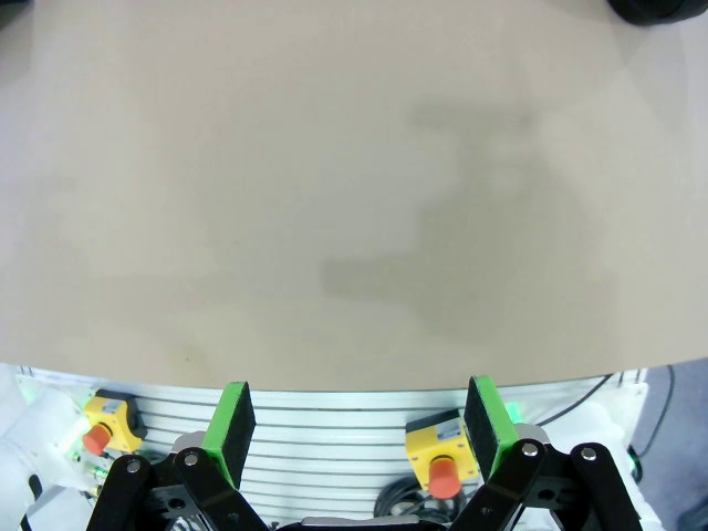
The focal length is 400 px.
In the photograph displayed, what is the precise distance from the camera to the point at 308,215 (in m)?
0.28

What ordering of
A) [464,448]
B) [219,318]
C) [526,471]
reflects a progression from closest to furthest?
[526,471] → [219,318] → [464,448]

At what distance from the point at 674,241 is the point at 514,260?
0.492 feet

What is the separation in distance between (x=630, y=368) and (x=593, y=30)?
0.932 feet

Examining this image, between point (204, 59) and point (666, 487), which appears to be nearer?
point (204, 59)

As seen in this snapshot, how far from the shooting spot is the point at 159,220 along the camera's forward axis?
292 mm

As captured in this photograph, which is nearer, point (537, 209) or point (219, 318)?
point (537, 209)

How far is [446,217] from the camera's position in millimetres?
272

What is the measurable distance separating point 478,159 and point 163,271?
25.8 centimetres

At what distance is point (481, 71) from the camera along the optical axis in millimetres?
237

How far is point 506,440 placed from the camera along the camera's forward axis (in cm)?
9.9

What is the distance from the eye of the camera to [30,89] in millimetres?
261

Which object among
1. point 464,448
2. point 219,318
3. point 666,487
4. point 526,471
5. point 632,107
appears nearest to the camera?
point 526,471

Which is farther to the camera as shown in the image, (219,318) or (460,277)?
(219,318)

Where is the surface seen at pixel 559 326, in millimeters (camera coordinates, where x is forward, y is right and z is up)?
(290, 163, -42)

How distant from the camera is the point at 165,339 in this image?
1.073ft

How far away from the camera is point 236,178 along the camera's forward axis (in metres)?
0.28

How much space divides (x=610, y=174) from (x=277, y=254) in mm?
256

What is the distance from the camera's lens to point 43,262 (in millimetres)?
318

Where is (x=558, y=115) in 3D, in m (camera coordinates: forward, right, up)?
(0.240, 0.142, 0.110)

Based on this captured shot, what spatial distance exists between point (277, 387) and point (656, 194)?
35.2cm

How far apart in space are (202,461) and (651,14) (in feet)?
1.14

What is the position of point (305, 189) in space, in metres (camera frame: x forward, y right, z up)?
(0.274, -0.034, 0.059)
